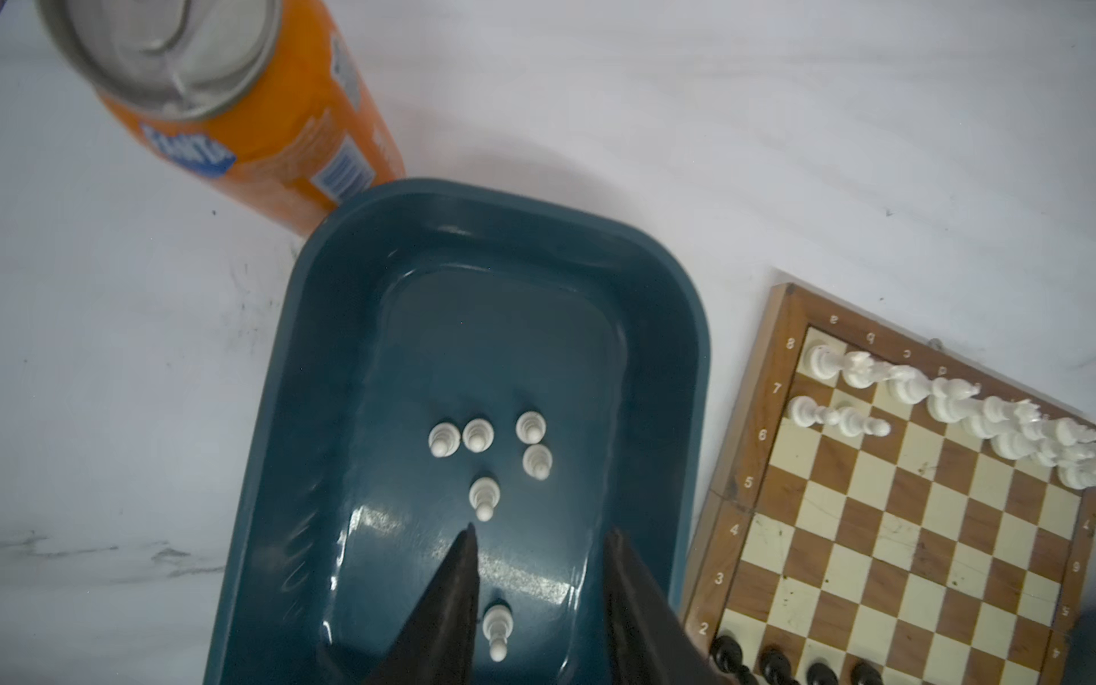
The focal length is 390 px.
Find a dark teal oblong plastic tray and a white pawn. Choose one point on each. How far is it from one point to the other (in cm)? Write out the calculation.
Dark teal oblong plastic tray: at (470, 303), depth: about 20.7 cm
White pawn: at (805, 412), depth: about 20.7 cm
Difference across the image: about 18.9 cm
Depth difference = 20.7 - 20.7 = 0.0 cm
Distance = sqrt(difference across the image^2 + depth difference^2) = sqrt(18.9^2 + 0.0^2) = 18.9 cm
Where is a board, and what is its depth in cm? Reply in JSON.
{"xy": [899, 550], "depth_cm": 22.0}
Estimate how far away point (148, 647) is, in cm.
18.5
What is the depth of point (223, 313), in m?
0.195
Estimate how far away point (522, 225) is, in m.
0.163
